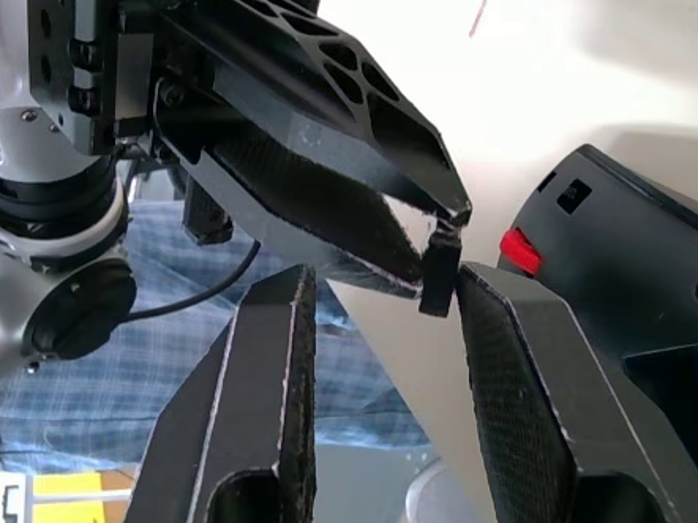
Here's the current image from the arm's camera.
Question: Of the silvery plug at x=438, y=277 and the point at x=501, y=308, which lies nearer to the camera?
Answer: The point at x=501, y=308.

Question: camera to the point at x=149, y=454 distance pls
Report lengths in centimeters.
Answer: Around 6.3 centimeters.

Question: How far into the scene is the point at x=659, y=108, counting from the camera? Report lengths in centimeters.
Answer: Around 15.9 centimeters.

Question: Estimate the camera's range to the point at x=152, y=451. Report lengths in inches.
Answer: Around 2.5 inches.

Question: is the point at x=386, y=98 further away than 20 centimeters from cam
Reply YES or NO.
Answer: NO.

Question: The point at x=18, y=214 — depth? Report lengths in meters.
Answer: Around 0.242 meters.

